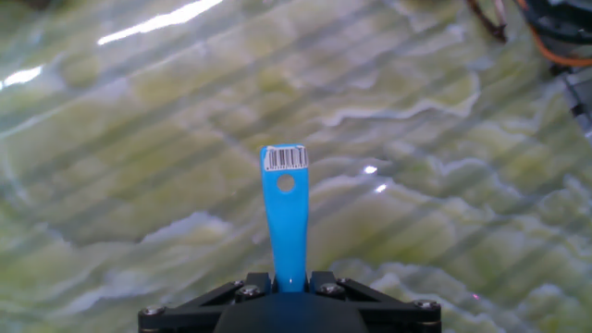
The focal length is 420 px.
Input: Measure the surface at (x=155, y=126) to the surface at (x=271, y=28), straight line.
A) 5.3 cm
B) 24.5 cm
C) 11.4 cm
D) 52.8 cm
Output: C
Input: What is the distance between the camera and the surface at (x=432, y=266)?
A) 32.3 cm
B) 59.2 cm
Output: A
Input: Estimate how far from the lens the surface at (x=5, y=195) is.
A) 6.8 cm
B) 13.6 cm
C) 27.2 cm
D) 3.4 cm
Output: C
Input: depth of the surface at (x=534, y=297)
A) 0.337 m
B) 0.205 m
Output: A
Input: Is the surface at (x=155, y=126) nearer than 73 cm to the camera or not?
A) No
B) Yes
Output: B
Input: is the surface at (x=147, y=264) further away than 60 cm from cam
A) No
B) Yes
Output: A
